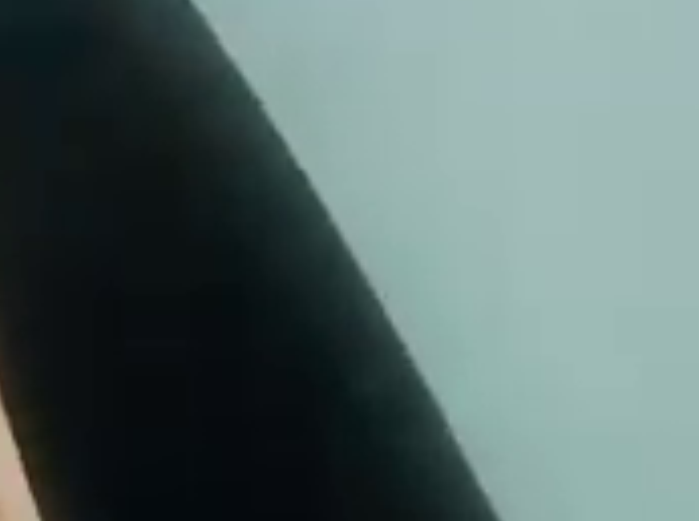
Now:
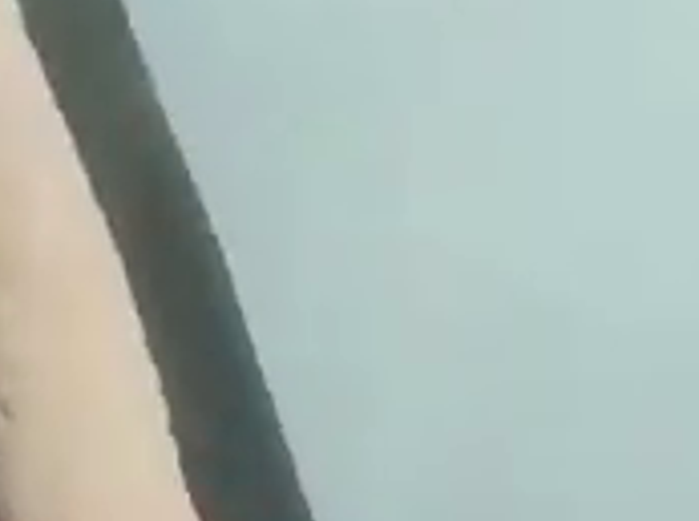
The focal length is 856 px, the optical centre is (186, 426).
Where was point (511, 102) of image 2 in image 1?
out of view
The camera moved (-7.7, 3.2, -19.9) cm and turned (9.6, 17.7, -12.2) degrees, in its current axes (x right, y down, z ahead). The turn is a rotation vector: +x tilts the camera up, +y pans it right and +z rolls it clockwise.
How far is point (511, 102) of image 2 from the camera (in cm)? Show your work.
Same point in image 1: out of view, so can't triangulate
Depth ≈ 50.5 cm
